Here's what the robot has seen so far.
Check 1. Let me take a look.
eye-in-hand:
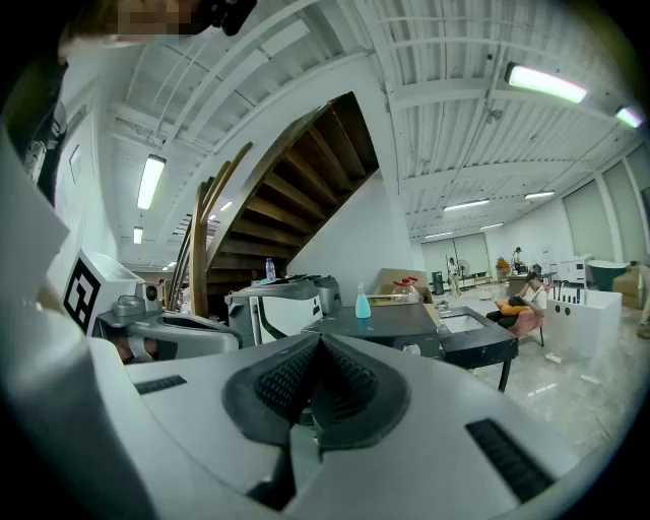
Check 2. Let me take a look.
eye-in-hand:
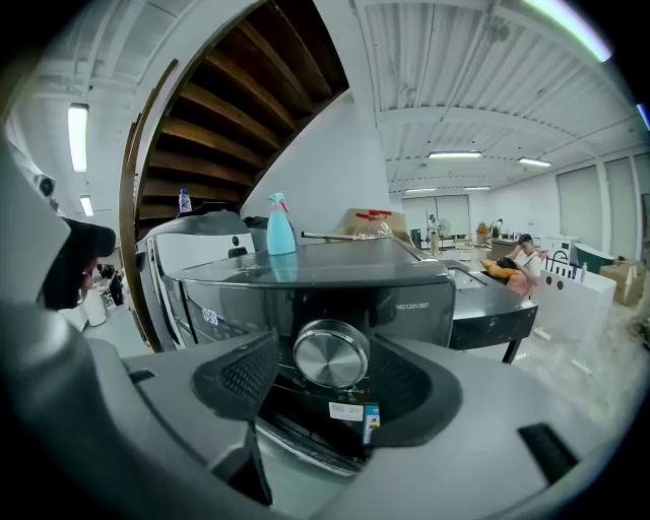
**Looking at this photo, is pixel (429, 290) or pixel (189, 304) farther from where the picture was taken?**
pixel (189, 304)

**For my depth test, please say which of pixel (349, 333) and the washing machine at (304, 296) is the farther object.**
washing machine at (304, 296)

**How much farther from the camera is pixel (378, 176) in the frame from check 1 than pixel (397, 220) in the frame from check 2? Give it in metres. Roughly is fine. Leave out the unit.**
0.8

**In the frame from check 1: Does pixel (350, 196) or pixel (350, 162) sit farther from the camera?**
pixel (350, 196)

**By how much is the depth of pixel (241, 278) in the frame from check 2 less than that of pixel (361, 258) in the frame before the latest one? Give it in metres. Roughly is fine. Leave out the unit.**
1.9

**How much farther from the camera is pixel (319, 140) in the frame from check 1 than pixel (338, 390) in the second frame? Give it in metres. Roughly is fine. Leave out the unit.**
1.1

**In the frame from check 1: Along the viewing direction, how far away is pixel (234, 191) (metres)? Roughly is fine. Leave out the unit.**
1.7

